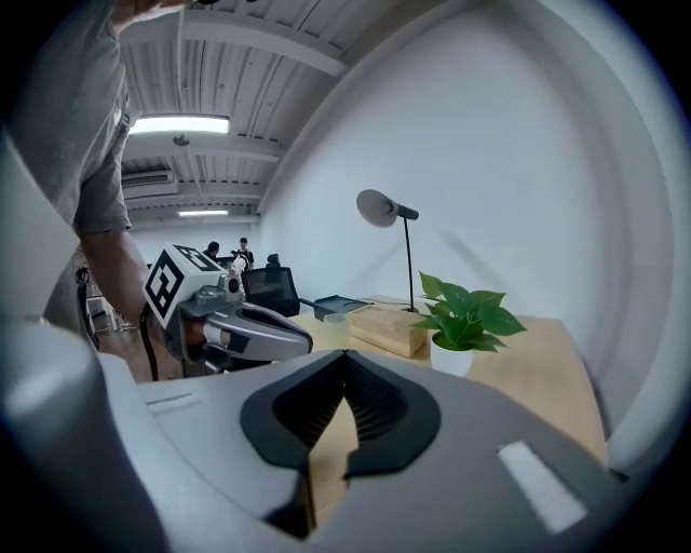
range to the plant located at (469, 314) (metres) = 0.24
range to pixel (302, 156) (metres) = 1.78
range to pixel (293, 315) (metres) = 1.47
range to pixel (354, 213) (metres) = 1.19
range to pixel (303, 369) (metres) = 0.07
range to pixel (316, 175) (metres) = 1.55
shallower of pixel (260, 172) and pixel (314, 283) = pixel (314, 283)
d(pixel (302, 156), the plant located at (469, 314)) (metres) = 2.33
